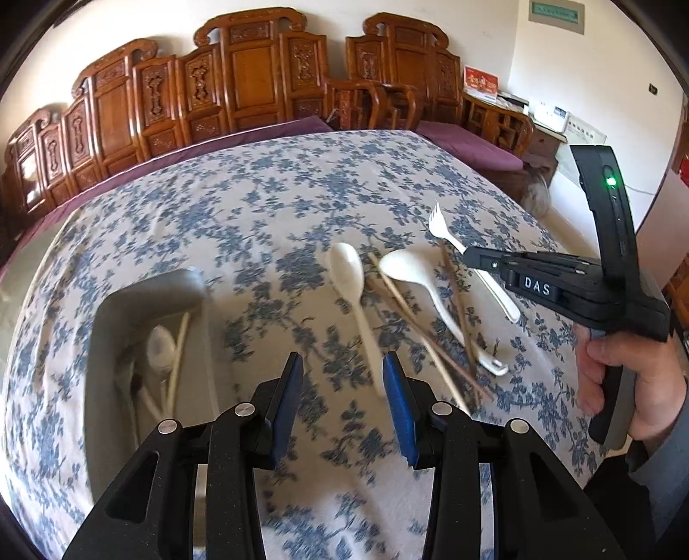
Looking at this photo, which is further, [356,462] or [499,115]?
[499,115]

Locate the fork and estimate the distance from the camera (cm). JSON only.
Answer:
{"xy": [444, 228], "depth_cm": 24.4}

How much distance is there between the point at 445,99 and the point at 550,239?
131.1cm

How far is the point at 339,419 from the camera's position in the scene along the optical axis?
0.588 ft

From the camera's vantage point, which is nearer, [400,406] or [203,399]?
[400,406]

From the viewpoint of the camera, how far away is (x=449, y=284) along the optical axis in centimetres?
26.9

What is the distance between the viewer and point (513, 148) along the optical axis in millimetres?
983

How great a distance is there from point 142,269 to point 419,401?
34.7 cm

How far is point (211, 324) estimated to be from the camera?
22.5cm

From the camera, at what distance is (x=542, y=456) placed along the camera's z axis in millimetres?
46

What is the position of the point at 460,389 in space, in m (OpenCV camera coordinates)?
(0.096, 0.080, 0.195)

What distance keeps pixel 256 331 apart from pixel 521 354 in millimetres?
254

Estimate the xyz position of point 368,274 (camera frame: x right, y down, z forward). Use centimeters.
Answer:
(2.6, -1.9, 27.2)

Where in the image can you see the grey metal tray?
(112,327)

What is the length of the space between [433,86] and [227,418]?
1.650 metres

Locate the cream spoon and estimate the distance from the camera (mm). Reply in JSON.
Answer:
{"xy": [350, 280], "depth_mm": 258}

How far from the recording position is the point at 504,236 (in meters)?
0.334

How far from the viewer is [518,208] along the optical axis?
1.311 feet

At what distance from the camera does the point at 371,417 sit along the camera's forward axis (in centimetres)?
18.0

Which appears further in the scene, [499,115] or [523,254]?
[499,115]

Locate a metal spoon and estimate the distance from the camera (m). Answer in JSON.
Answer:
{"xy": [160, 349], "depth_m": 0.187}
